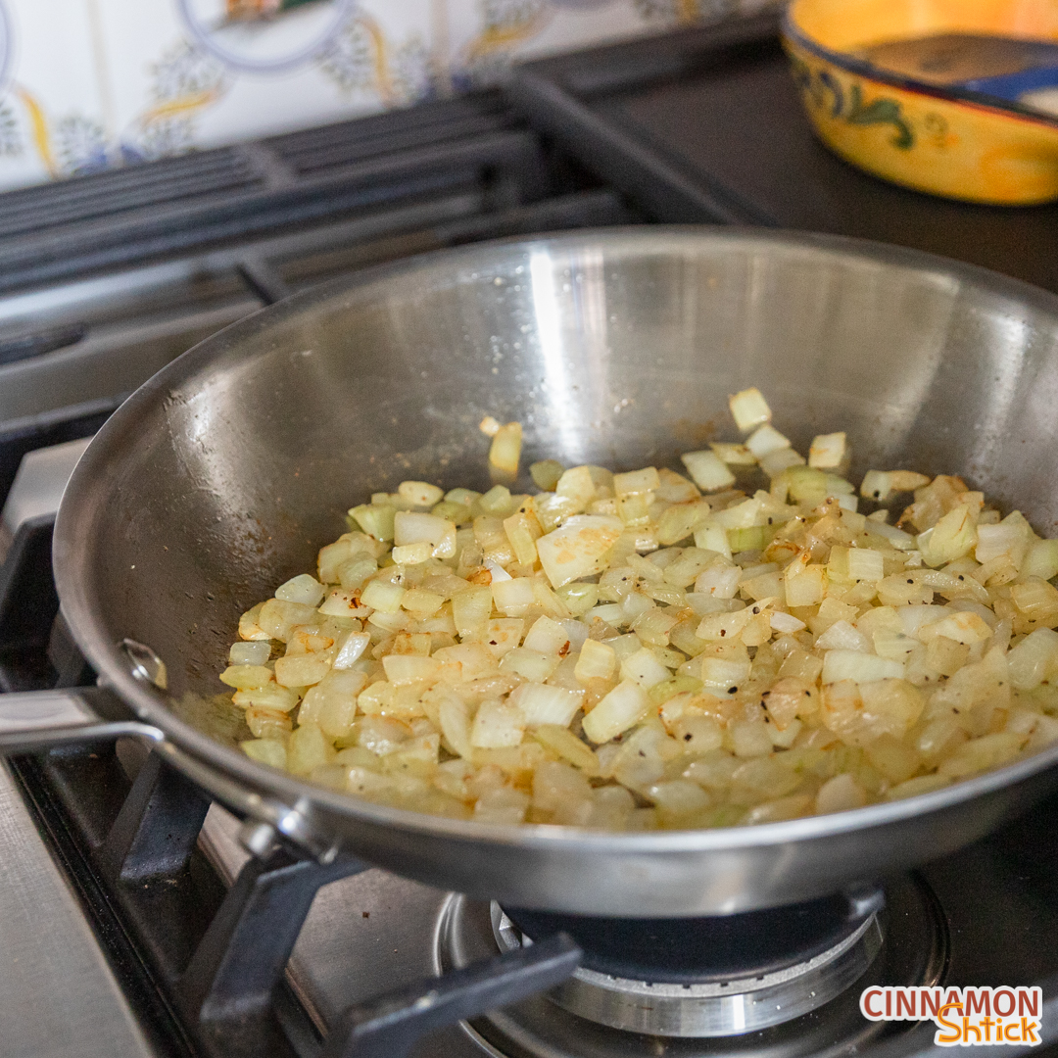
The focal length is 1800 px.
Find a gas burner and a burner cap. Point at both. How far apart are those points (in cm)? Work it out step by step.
Gas burner: at (710, 995), depth ~ 49.1 cm
Burner cap: at (706, 937), depth ~ 49.3 cm
Gap across the image ~ 1.5 cm
Depth gap = 49.3 - 49.1 = 0.2 cm
Straight-line distance = sqrt(gap across the image**2 + depth gap**2) = sqrt(1.5**2 + 0.2**2) = 1.5 cm
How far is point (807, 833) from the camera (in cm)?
40.8
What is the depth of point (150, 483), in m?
0.560
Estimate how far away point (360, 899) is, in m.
0.538
